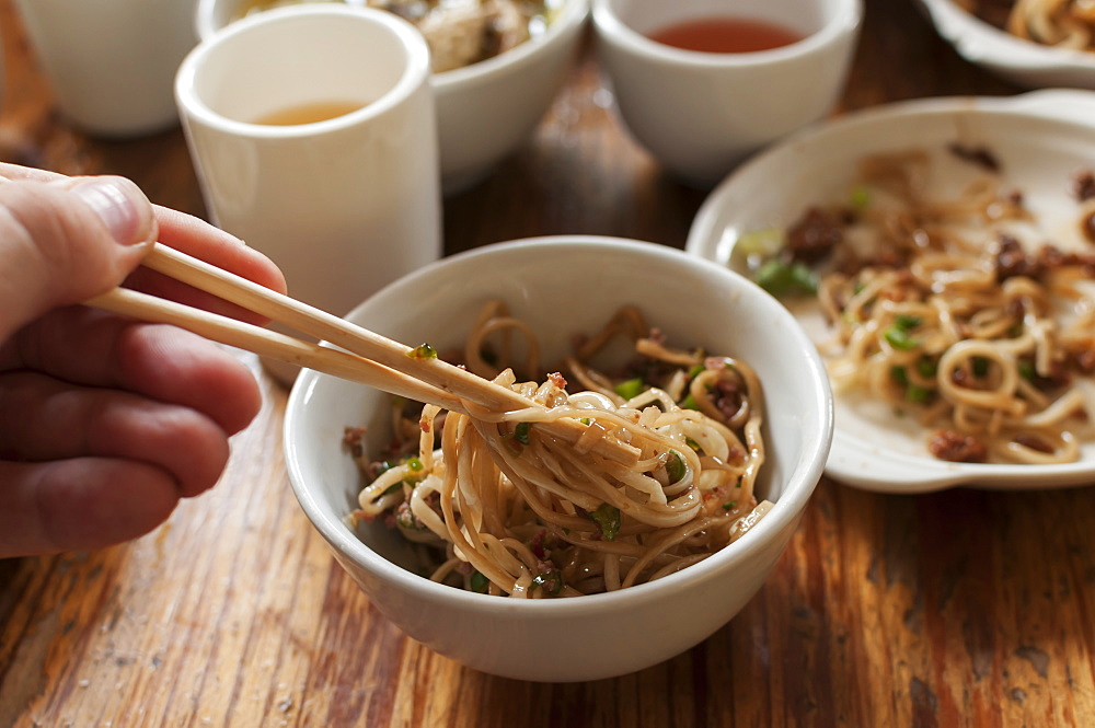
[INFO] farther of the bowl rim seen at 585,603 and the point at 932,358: The point at 932,358.
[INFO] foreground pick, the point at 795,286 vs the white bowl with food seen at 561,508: The white bowl with food seen at 561,508.
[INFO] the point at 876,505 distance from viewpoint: 0.377 m.
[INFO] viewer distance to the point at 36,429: 0.303 m.
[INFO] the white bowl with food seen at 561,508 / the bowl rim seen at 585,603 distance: 0.043 m.
